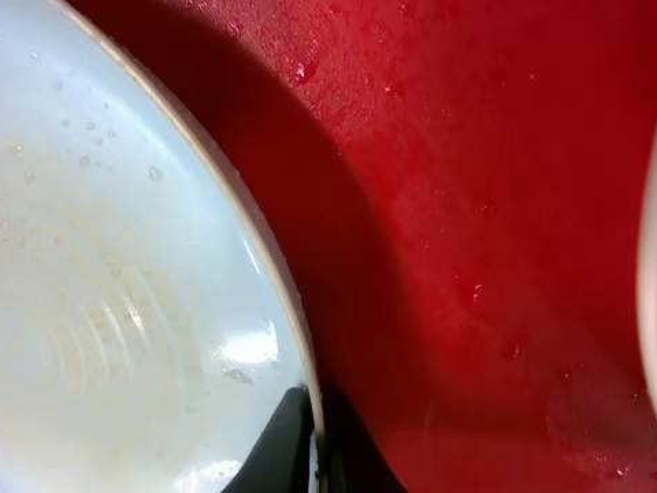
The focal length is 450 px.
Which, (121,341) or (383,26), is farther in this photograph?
(121,341)

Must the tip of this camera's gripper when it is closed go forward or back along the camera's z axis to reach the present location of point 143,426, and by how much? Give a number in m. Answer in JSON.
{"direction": "forward", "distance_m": 0.019}

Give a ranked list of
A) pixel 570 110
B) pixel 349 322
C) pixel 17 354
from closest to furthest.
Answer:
pixel 570 110 < pixel 349 322 < pixel 17 354

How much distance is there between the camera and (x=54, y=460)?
0.130 m

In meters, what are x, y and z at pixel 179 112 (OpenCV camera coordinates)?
(-0.028, -0.025, 0.083)

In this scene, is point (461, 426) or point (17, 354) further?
point (17, 354)

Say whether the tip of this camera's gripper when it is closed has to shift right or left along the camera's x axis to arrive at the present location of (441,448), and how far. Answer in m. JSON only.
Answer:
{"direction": "right", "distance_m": 0.027}

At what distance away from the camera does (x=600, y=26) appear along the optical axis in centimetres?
6.5

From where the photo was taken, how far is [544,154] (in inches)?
2.85

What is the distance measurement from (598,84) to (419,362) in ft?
0.189

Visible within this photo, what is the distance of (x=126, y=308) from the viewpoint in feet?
0.335

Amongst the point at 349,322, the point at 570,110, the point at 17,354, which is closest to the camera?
the point at 570,110

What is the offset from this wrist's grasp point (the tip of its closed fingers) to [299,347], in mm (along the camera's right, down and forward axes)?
(-3, -14, -5)

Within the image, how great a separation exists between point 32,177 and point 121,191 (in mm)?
23

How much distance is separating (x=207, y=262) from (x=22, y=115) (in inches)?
2.00

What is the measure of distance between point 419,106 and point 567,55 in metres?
0.023

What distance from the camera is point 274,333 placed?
0.092m

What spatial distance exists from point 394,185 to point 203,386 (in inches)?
2.55

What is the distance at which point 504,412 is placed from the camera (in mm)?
90

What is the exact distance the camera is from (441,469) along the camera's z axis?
98 mm

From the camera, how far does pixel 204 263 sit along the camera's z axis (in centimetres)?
9.2

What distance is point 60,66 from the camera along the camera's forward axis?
8.7cm

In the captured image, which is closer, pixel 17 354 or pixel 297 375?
pixel 297 375

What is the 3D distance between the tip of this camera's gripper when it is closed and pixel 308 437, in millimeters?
19

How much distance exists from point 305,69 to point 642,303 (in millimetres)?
70

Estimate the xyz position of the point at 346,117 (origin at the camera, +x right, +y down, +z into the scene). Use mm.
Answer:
(3, -23, 78)

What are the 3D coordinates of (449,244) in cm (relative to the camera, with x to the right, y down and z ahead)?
(2.2, 0.0, 8.1)
